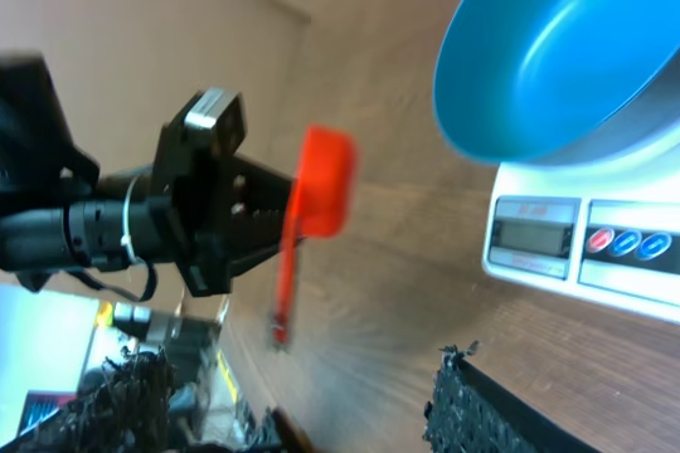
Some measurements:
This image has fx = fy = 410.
<question>Report the distance the orange scoop lies ahead of the fingertips along the gripper's heading.</question>
<answer>121 mm.</answer>
<question>In the end effector frame, what up/down move lines me up with the blue bowl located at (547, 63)?</question>
<answer>Up: 56 mm.</answer>
<question>Sideways move to line up with the white scale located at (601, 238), please.</question>
<answer>Right: 182 mm.</answer>
